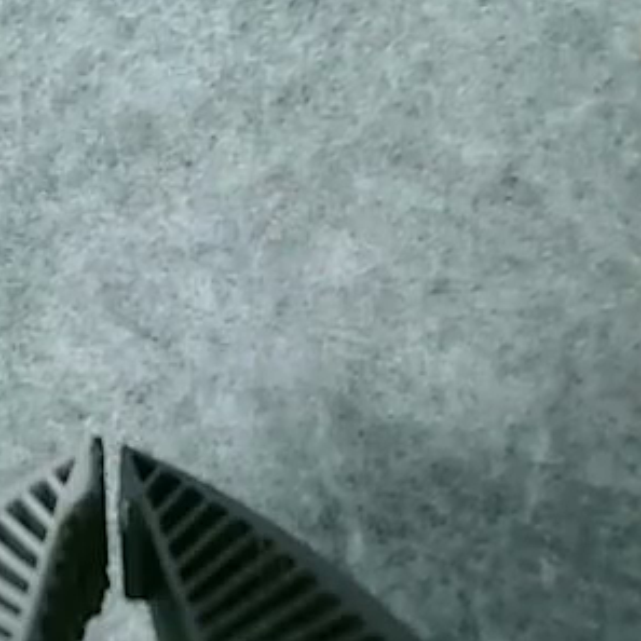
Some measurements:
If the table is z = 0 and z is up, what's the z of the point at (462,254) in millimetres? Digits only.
0
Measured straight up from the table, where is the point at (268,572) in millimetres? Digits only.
49
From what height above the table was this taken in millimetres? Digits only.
152
